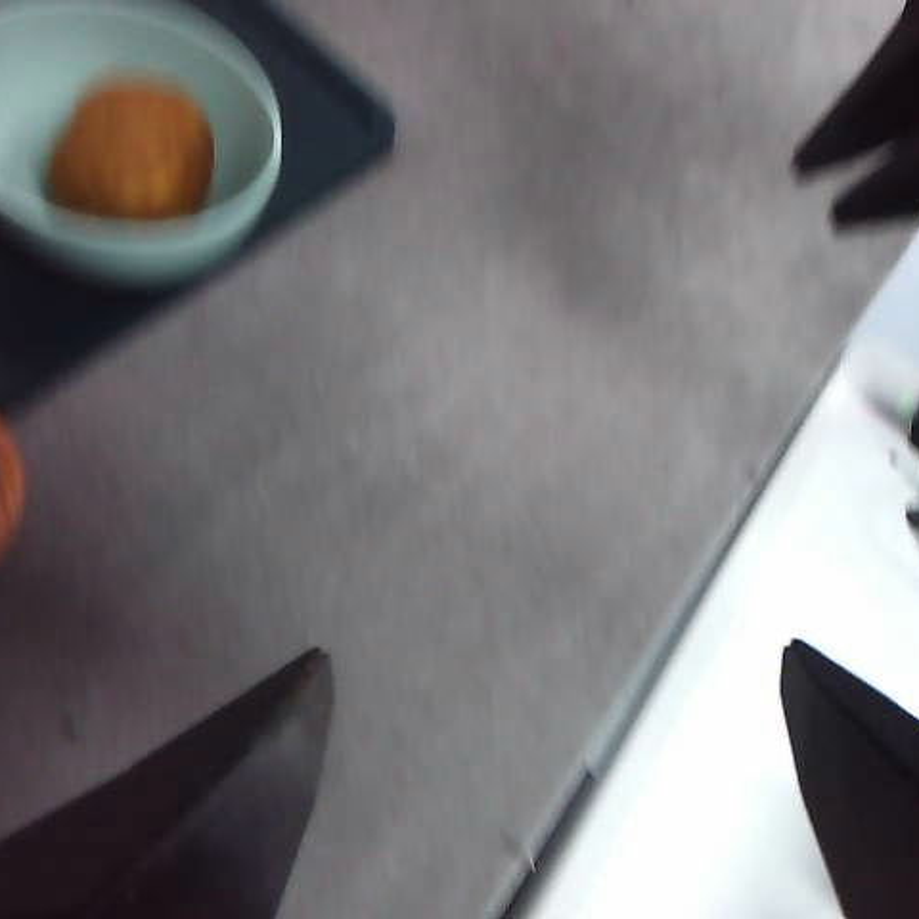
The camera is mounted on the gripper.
What is the Euclidean distance from the gripper fingertips to the golden oval fruit @ (x=133, y=152) in cm? Tell me briefly.
Around 31cm, I'd say.

